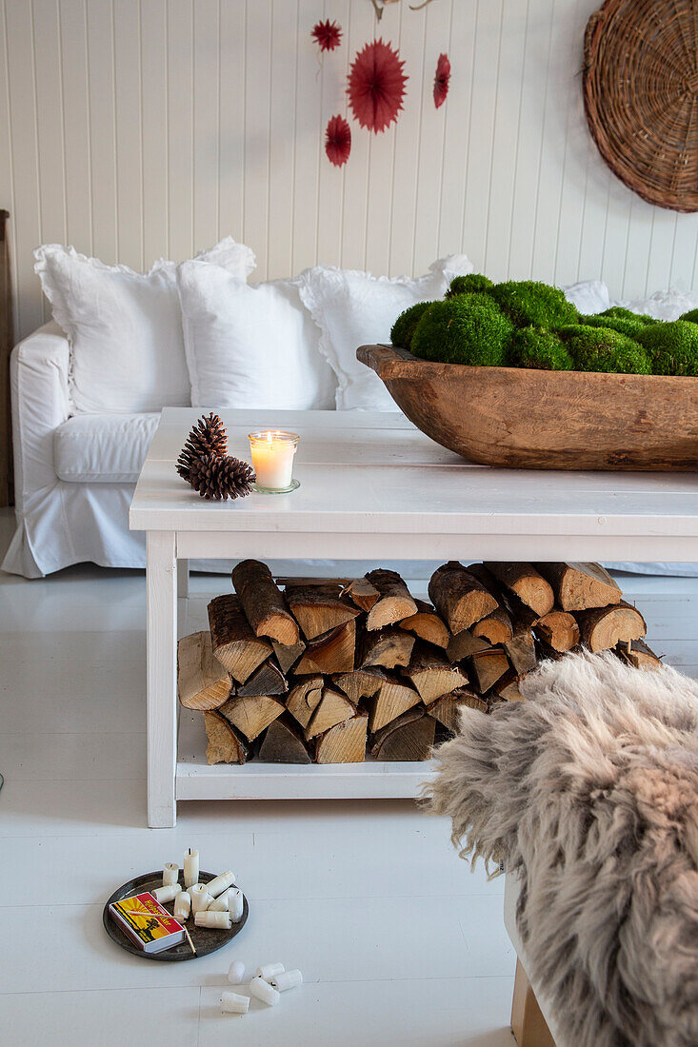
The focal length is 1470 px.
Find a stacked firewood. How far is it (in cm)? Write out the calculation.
Position in the image: (388, 657)
Endpoints: (183, 694), (635, 610)
Size in the image = √((635 - 183)² + (694 - 610)²) = 460 px
Real size ≈ 85.4 cm
Distance from the camera = focal length · real size / size in the image = 1470 · 85.4 / 460 = 272.9 cm
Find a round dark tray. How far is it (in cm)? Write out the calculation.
Position in the image: (184, 948)
Endpoints: (104, 907), (233, 938)
Size in the image = √((233 - 104)² + (938 - 907)²) = 133 px
Real size ≈ 21.5 cm
Distance from the camera = focal length · real size / size in the image = 1470 · 21.5 / 133 = 237.6 cm
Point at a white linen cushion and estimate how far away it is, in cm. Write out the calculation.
Position in the image: (125, 326)
Endpoints: (112, 410), (131, 270)
Size in the image = √((131 - 112)² + (410 - 270)²) = 141 px
Real size ≈ 39.7 cm
Distance from the camera = focal length · real size / size in the image = 1470 · 39.7 / 141 = 413.9 cm
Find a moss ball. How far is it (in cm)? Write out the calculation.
Position in the image: (464, 332)
Endpoints: (414, 332), (511, 332)
Size in the image = 511 - 414 = 97 px
Real size ≈ 18.4 cm
Distance from the camera = focal length · real size / size in the image = 1470 · 18.4 / 97 = 278.8 cm
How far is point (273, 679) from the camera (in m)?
2.668
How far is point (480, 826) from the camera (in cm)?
200.1
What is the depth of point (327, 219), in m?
4.720
